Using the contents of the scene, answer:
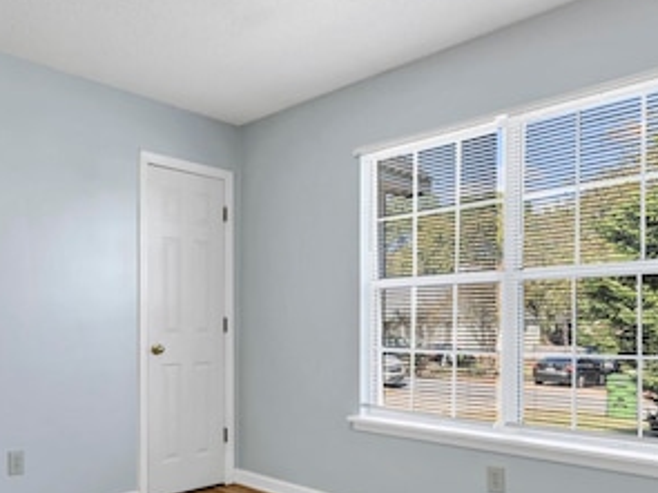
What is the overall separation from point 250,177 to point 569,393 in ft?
8.45

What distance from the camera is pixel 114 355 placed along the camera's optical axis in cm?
359

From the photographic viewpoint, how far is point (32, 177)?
3319mm

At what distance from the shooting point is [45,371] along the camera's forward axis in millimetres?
3234

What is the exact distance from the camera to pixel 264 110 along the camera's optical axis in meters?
4.32

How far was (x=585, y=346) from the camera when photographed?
292cm

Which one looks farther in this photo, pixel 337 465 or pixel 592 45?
pixel 337 465

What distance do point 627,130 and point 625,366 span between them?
3.35 ft

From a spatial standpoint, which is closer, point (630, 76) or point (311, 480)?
point (630, 76)

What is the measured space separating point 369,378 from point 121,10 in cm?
238

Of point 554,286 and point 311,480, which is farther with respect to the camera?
point 311,480

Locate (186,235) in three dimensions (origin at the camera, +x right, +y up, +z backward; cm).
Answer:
(-100, 6, -415)

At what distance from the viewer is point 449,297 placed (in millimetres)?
3411

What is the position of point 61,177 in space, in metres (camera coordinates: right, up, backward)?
(-1.57, 0.40, -3.46)

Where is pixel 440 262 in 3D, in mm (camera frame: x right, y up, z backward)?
(584, -109, -3473)

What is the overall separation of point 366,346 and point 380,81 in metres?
1.55

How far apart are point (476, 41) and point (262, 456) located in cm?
284

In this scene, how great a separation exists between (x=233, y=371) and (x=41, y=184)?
6.07 feet

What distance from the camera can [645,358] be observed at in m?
2.75

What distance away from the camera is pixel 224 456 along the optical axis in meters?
4.19

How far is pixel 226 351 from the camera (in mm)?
4296
